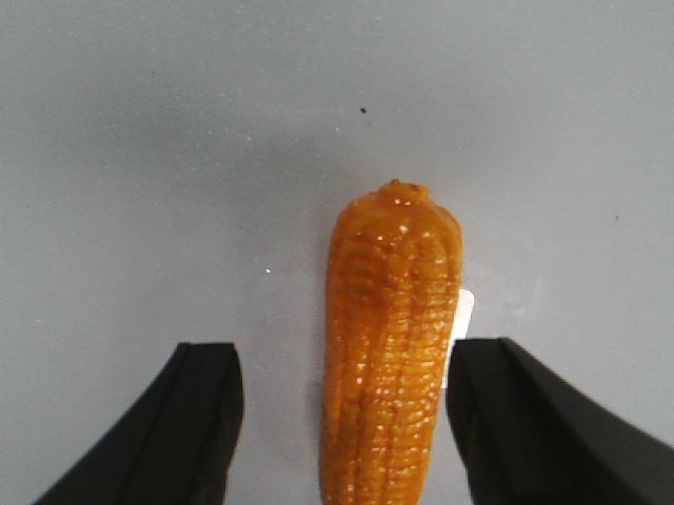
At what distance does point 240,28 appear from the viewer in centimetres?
18.1

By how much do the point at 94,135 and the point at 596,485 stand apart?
0.184 metres

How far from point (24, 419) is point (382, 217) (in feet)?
0.554

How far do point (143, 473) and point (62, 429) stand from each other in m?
0.164

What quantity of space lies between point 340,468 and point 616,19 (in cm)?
17.7

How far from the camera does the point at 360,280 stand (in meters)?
0.154

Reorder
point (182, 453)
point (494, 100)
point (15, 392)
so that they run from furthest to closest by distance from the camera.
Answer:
1. point (15, 392)
2. point (494, 100)
3. point (182, 453)

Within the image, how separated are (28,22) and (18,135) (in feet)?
0.129

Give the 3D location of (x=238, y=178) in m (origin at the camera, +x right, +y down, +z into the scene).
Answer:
(-0.035, -0.023, 0.190)

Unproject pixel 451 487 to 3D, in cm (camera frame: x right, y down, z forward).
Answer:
(4.8, 10.1, 21.3)

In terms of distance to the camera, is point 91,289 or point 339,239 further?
point 91,289

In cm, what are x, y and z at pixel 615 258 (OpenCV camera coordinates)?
(10.4, 0.7, 19.3)

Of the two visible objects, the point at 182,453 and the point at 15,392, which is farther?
the point at 15,392

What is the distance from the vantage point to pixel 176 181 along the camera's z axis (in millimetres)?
191

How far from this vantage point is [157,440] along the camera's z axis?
82mm

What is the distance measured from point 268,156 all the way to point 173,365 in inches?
4.01

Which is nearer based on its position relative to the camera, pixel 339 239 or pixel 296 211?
pixel 339 239

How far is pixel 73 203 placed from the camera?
0.193 m

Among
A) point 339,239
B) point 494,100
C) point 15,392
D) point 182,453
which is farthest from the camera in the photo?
point 15,392

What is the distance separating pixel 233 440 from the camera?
10.6 centimetres

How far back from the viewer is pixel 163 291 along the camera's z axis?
0.199 meters

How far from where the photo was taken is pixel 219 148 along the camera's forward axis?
0.618 ft

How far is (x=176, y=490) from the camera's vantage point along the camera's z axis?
0.073 metres
